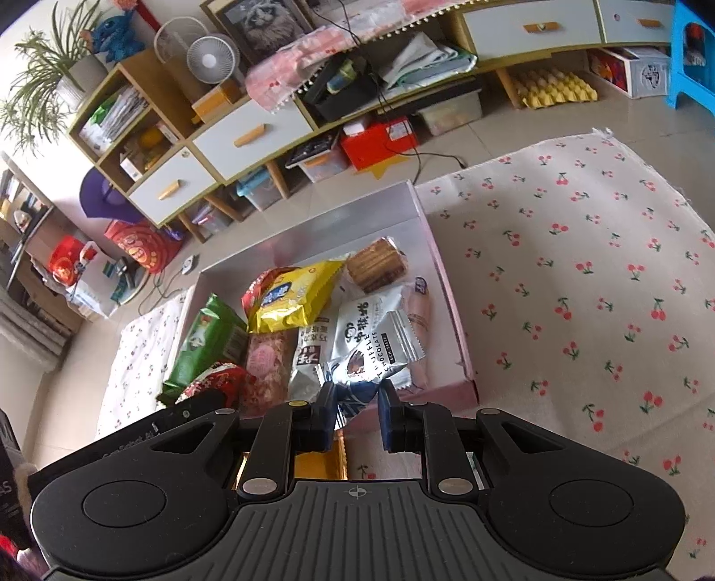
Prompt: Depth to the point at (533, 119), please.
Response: About 81.4 cm

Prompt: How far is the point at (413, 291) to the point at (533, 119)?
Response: About 95.7 cm

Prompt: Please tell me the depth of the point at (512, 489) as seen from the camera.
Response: About 5.3 cm

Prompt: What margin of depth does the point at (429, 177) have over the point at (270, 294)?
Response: About 59.2 cm

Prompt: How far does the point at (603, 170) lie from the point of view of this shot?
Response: About 23.2 cm

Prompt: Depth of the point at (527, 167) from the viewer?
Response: About 28.5 cm

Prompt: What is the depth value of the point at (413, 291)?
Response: About 24.2 cm

